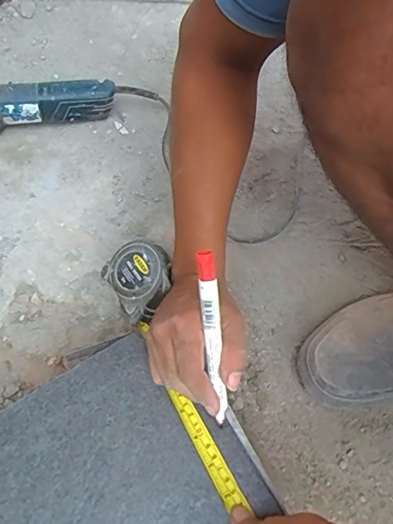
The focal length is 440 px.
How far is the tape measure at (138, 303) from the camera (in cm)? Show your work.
Endpoints: (114, 254), (251, 511)
Actual size ≈ 28.3 cm
Size in pixels = √((251 − 114)² + (511 − 254)²) = 291 px
Distance from the camera = focal length × actual size ÷ size in pixels = 440 × 28.3 ÷ 291 = 42.8 cm
